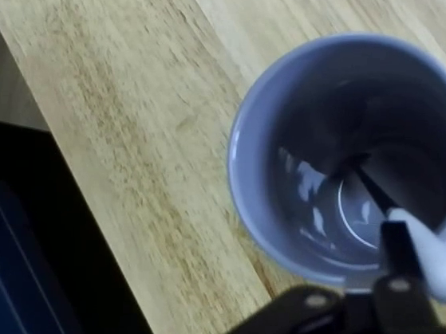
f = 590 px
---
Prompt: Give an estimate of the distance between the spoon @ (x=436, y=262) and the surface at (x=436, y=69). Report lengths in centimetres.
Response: About 7 cm.

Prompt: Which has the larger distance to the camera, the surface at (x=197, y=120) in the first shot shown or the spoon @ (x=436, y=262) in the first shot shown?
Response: Probably the surface at (x=197, y=120) in the first shot shown.

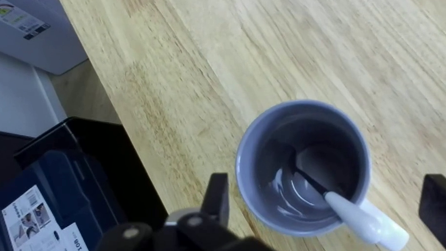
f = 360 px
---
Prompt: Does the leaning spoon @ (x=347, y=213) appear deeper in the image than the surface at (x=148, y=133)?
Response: no

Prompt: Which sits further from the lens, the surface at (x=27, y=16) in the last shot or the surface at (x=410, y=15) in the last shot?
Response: It would be the surface at (x=27, y=16) in the last shot.

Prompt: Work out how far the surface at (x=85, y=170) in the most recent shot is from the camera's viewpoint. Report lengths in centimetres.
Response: Maybe 72 cm.

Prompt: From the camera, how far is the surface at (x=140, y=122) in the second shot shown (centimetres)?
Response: About 42 cm from the camera.

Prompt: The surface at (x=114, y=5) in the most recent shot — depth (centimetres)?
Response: About 46 cm.

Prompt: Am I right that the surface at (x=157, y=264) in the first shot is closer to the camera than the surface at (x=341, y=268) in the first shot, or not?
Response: no

